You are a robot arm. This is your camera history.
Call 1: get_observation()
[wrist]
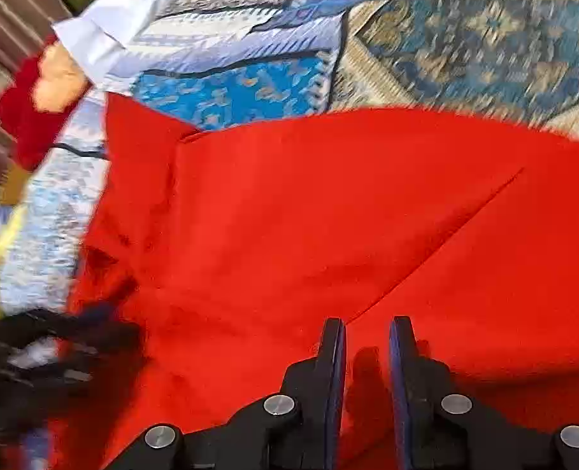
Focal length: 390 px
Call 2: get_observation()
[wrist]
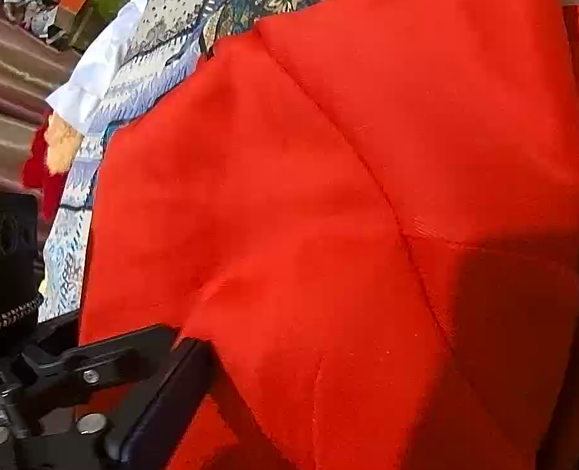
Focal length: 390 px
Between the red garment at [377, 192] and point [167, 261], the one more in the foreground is the red garment at [377, 192].
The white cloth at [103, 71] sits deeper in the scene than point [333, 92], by 50.0cm.
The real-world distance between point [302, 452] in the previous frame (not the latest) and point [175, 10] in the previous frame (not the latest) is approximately 57.1cm.
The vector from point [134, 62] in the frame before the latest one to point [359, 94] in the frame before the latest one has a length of 35.1cm.
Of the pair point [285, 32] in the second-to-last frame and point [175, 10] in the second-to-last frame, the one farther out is point [175, 10] in the second-to-last frame.
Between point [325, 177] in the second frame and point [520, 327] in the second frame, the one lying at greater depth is point [325, 177] in the second frame.
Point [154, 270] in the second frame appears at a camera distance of 15.8cm.
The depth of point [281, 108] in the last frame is 12.4cm.
